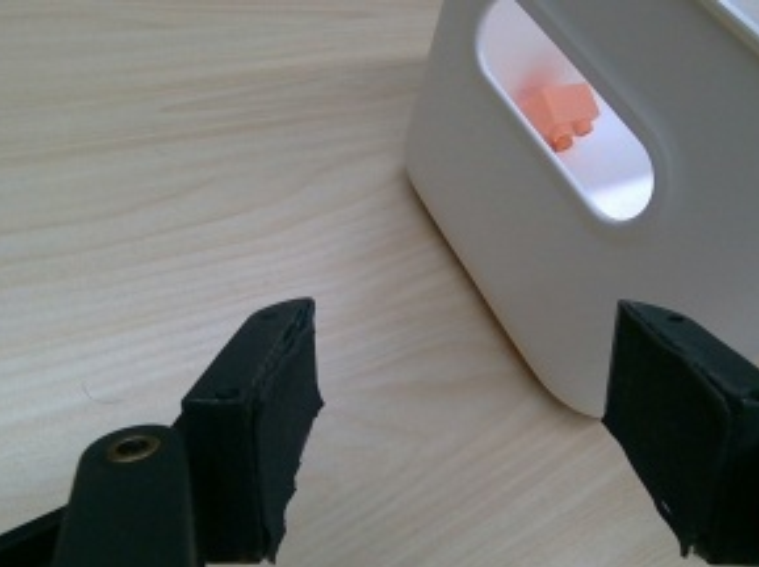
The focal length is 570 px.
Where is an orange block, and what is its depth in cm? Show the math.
Location: (558, 108)
Edges: (548, 88), (580, 136)
Apparent size = sqrt((580 - 548)^2 + (136 - 88)^2) = 58 px
Actual size: about 3.0 cm
Distance from the camera = focal length * actual size / apparent size = 570 * 3.0 / 58 = 29.5 cm
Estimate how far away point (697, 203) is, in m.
0.140
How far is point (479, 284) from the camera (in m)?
0.238
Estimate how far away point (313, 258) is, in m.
0.239
